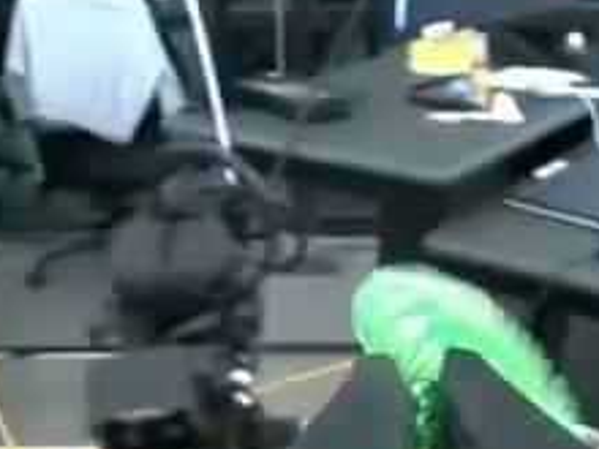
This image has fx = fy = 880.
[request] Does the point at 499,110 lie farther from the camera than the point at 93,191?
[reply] no
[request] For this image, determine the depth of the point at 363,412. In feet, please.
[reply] about 0.3 ft
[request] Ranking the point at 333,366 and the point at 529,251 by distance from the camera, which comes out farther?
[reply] the point at 333,366
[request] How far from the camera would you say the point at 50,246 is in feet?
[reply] about 11.0 ft
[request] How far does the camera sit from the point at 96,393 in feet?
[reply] about 1.2 ft
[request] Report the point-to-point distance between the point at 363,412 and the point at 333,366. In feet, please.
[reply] about 7.9 ft
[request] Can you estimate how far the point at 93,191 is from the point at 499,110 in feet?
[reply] about 6.8 ft
